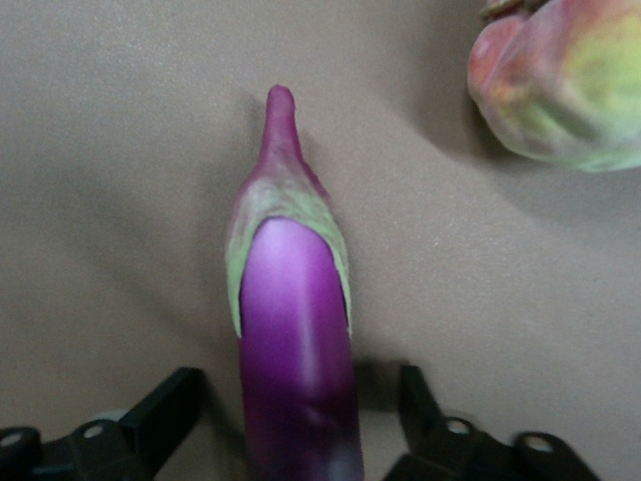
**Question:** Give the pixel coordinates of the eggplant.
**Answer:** [296, 341]

